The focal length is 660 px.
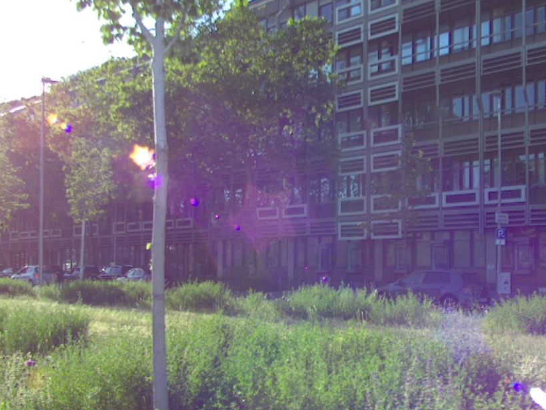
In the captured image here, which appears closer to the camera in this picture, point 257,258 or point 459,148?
point 459,148

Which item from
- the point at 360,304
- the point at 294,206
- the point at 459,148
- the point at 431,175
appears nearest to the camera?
the point at 360,304

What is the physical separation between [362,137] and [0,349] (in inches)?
1408

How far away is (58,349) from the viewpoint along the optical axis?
9378mm

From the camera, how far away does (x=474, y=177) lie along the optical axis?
3781 cm

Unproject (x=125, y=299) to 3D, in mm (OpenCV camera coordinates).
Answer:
(-4435, 2779, 19935)

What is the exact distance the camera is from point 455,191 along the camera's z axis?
121ft

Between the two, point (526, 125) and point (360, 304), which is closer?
point (360, 304)

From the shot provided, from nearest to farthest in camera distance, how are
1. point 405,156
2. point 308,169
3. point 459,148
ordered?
point 405,156 < point 459,148 < point 308,169

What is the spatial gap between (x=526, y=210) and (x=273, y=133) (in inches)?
655

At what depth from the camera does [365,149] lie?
4110 cm

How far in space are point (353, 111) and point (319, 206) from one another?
21.5 ft

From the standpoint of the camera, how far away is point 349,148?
42.2 metres

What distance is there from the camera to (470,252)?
37247 millimetres

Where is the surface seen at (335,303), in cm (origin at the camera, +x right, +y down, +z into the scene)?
(149, 227, 1559)

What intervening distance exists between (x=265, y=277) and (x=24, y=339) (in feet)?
103

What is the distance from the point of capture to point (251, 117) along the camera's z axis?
39.7 meters

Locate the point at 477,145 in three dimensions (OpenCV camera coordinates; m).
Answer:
(11.18, -3.13, 36.21)

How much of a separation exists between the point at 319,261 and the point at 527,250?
1422 centimetres

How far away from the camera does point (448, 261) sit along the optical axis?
38.1 metres

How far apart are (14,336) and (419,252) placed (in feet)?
109

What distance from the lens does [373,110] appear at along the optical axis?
4317 centimetres

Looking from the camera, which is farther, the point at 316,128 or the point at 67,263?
the point at 67,263
